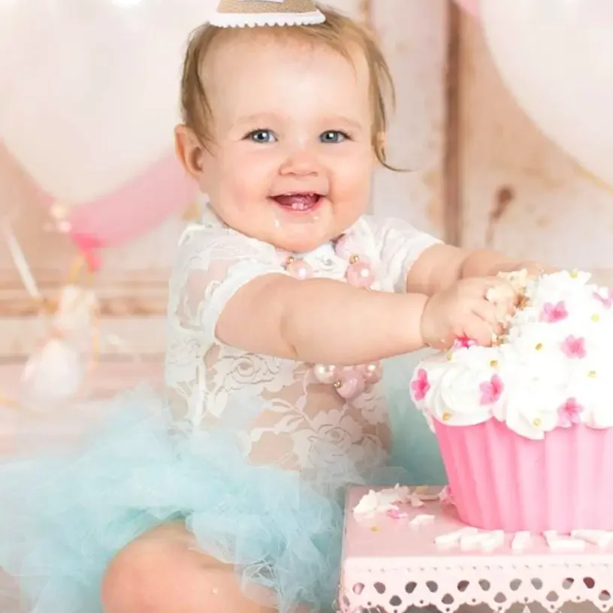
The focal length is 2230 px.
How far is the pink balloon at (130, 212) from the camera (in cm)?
178.1
